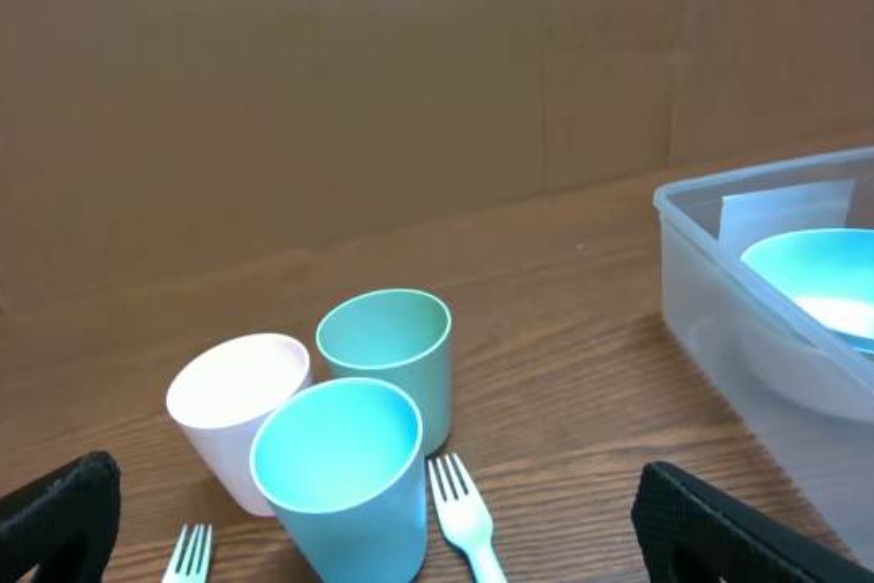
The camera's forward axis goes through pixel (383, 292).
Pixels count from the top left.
(1) With the camera at the origin and axes x forward, y left, z up, what are the coordinates of the cup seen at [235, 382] in millimeters?
Solution: [302, 84, -51]
